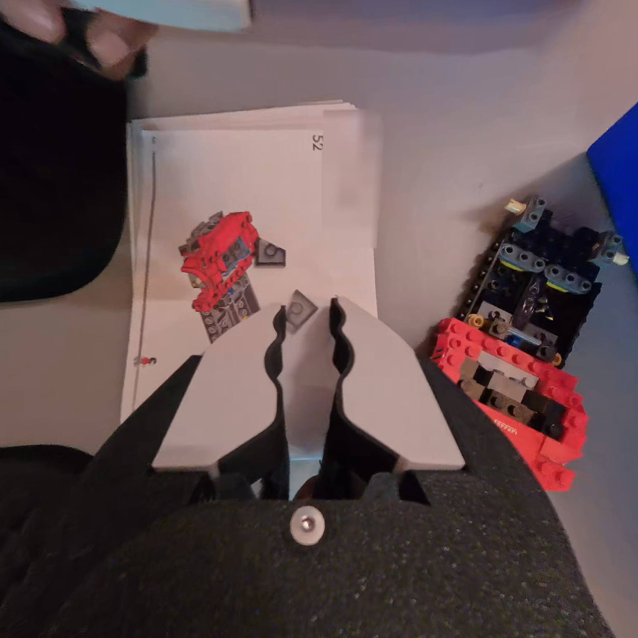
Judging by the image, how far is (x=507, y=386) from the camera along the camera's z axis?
130mm

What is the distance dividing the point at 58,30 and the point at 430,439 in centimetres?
14.6

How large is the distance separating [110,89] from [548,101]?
24.4 cm

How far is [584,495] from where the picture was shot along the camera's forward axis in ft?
0.475

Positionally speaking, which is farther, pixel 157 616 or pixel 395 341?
pixel 395 341

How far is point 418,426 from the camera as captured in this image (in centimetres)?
7.0

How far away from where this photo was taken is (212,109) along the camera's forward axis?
0.168m

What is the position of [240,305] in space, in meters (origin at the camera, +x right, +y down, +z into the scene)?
(-0.041, -0.007, 0.152)

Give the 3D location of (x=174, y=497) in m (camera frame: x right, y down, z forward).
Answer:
(-0.029, 0.036, 0.056)

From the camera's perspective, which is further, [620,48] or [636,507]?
[620,48]

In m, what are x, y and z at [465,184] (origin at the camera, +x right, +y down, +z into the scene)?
(0.080, -0.073, 0.163)

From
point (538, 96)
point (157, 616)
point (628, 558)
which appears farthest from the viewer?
point (538, 96)

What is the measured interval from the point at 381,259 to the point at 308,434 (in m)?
0.099

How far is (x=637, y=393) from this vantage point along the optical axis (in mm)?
150

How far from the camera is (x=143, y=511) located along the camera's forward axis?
53 mm

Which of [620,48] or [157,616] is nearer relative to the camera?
[157,616]

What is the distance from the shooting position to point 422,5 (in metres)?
0.175

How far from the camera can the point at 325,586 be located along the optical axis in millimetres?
42

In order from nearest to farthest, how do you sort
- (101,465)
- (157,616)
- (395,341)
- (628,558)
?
1. (157,616)
2. (101,465)
3. (395,341)
4. (628,558)

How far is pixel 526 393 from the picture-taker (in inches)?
5.27

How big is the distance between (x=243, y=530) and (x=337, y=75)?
21.5 centimetres

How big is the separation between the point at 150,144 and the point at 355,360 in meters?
0.172

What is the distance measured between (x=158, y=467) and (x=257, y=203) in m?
0.138
